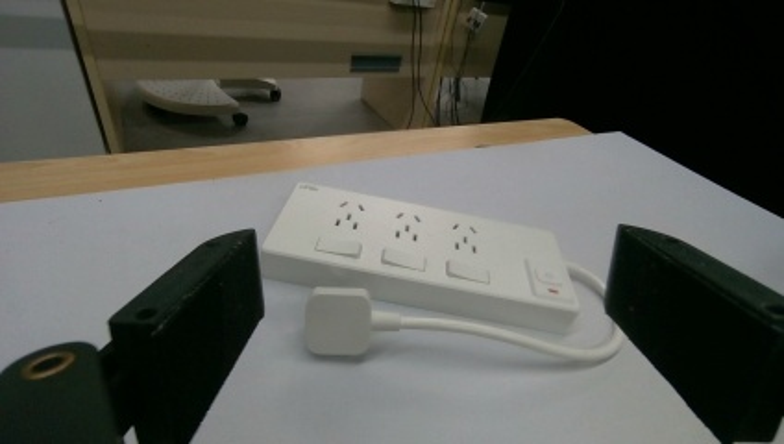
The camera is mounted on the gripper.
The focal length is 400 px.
(1) What size is the white power strip at (442, 261) along its longest edge? Reply in plain English.
Solution: The maximum extent of the white power strip at (442, 261) is roughly 8.2 inches.
(2) How far away does the white power strip at (442, 261) sit from the point where this was shot? Reply in plain English.
Solution: From the viewpoint of this photo, the white power strip at (442, 261) is 10.9 inches away.
